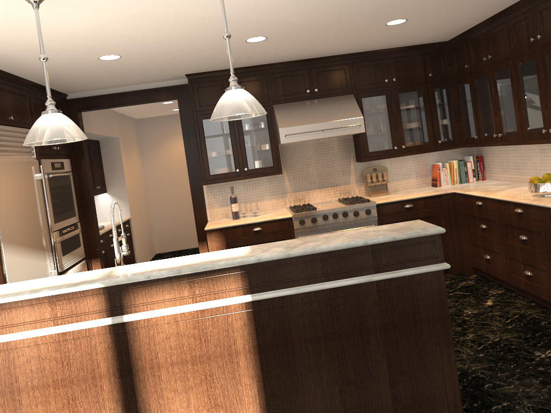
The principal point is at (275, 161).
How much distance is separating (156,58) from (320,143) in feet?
7.41

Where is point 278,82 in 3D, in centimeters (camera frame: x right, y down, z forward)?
(4, -90, 538)

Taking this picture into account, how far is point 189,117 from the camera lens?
5.59 metres

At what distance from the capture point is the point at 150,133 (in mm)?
9035

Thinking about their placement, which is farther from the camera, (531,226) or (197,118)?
(197,118)

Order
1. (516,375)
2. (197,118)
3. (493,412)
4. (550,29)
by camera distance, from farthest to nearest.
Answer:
(197,118) > (550,29) > (516,375) > (493,412)

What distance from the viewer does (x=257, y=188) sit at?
566 centimetres

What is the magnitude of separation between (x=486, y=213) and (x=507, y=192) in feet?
0.92

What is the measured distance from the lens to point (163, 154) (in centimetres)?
906

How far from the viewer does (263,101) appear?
5358 millimetres

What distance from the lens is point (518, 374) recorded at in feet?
9.74

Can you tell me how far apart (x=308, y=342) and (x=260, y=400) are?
0.37m

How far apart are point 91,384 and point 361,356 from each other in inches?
52.5

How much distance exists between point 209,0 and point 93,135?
411 centimetres

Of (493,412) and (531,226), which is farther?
(531,226)

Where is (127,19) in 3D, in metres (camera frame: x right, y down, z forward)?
(-0.97, -0.93, 3.12)

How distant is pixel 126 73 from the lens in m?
4.79

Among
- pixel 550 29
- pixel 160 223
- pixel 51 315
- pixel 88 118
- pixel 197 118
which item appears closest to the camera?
pixel 51 315

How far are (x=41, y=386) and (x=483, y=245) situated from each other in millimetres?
4056

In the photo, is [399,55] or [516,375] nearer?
[516,375]

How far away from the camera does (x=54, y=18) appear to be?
9.54 ft

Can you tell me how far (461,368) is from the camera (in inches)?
124

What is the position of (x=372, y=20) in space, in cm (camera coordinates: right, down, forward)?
(82, -121, 405)
